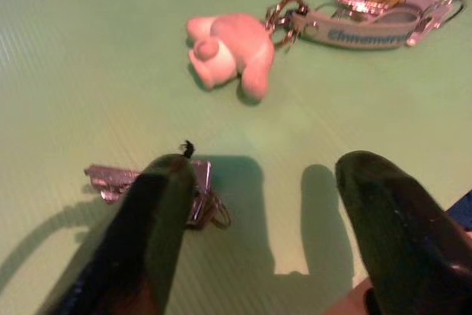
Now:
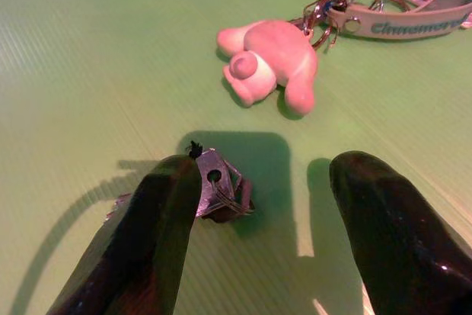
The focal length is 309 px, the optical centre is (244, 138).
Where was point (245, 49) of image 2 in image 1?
[210, 36]
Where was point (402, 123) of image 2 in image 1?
[348, 118]
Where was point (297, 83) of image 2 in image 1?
[253, 69]
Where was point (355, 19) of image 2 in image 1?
[314, 24]
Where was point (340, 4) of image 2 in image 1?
[301, 9]
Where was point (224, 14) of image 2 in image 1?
[197, 9]
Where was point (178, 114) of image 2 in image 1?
[140, 91]
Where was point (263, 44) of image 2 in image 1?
[226, 31]
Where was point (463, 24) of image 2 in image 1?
[408, 42]
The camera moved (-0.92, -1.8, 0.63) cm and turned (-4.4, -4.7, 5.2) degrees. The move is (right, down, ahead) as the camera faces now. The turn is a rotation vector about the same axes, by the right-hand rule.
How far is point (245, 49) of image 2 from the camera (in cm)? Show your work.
Same point in image 1: (210, 36)
Lens distortion: small
Corrected for the turn = (210, 36) rotated by (4.4, 4.7, -5.2) degrees = (224, 12)
Disparity in y = 12 − 49 = -37 px
Pixels from centre = 12 − 138 = -126 px
Depth = (focal length × move down − pixels from centre × move ahead) / disparity = (309 × (-1.8) − (-126) × 0.63) / (-37) = (-556.2 − (-79.38)) / (-37) = -476.82 / (-37) = 12.9 cm
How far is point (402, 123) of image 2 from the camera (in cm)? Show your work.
Same point in image 1: (348, 118)
Lens distortion: small
Corrected for the turn = (348, 118) rotated by (4.4, 4.7, -5.2) degrees = (375, 82)
Disparity in y = 82 − 123 = -41 px
Pixels from centre = 82 − 138 = -56 px
Depth = (focal length × move down − pixels from centre × move ahead) / disparity = (309 × (-1.8) − (-56) × 0.63) / (-41) = (-556.2 − (-35.28)) / (-41) = -520.92 / (-41) = 12.7 cm
